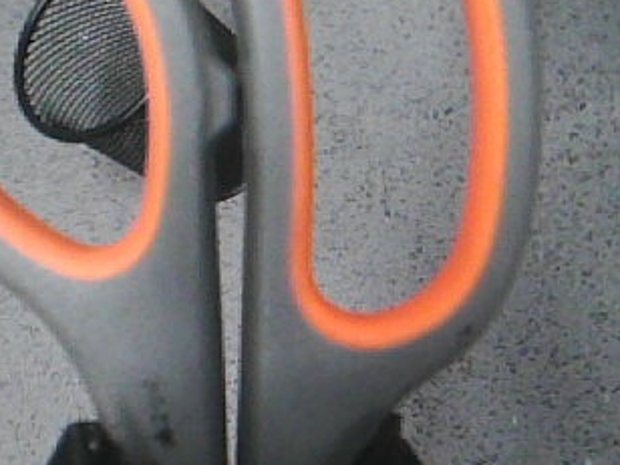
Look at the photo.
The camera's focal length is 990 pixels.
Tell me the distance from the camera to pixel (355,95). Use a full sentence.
In camera coordinates, pixel (355,95) has a depth of 45.4 cm.
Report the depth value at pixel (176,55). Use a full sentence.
The photo places pixel (176,55) at a depth of 9.9 cm.
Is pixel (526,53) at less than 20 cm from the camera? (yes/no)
Yes.
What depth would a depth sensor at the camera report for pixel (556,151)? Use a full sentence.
Seen from the camera, pixel (556,151) lies at a depth of 40.3 cm.
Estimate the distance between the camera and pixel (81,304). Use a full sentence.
The distance between the lens and pixel (81,304) is 10.2 cm.
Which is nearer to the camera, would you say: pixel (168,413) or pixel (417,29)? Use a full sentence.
In the depth comparison of pixel (168,413) and pixel (417,29), the closer one is pixel (168,413).
